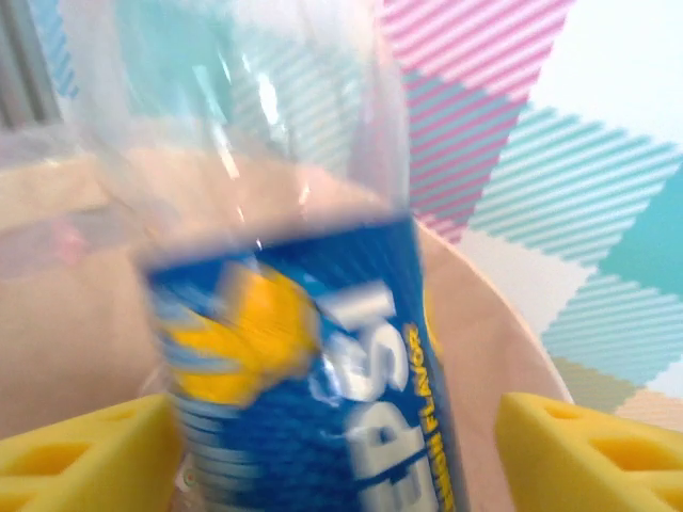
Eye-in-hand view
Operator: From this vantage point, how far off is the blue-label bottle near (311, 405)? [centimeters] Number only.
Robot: 6.8
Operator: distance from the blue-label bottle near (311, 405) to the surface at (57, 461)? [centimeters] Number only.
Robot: 4.4
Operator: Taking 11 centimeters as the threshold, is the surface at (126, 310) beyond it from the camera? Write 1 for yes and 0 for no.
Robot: 1
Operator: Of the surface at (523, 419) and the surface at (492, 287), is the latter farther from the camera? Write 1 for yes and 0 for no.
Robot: 1
